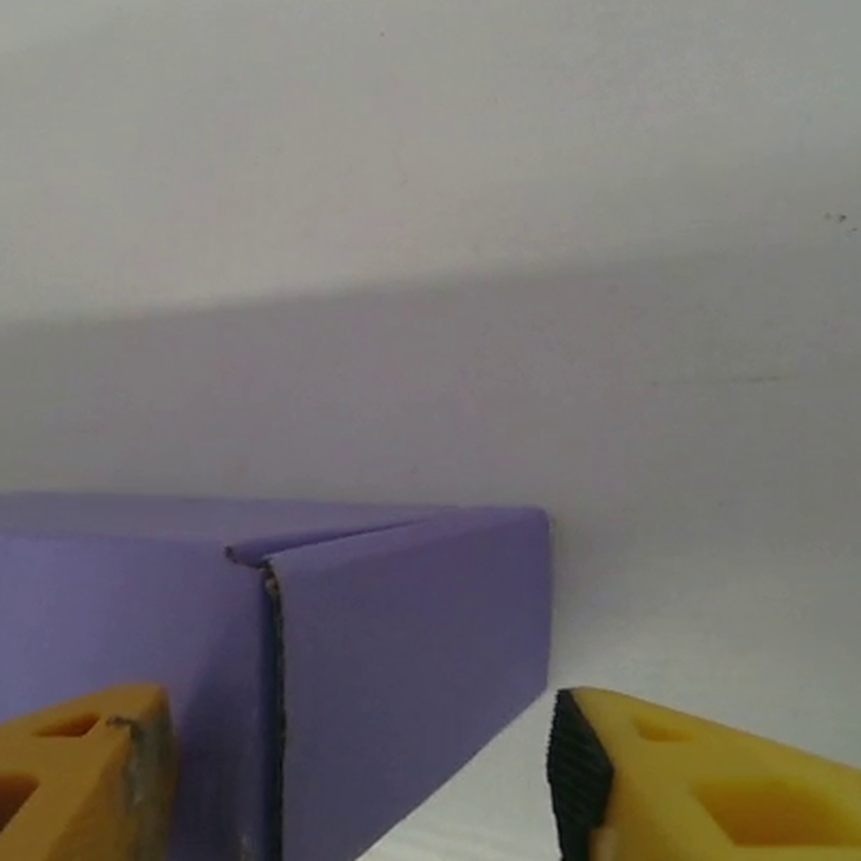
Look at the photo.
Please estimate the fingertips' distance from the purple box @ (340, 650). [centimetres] 1 cm
